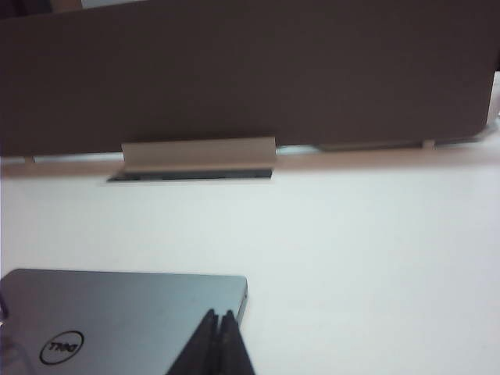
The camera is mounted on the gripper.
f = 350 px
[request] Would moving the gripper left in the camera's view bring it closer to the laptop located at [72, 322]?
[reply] Yes
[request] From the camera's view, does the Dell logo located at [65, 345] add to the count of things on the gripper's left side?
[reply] Yes
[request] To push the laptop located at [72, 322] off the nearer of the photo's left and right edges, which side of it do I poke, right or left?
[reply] Right
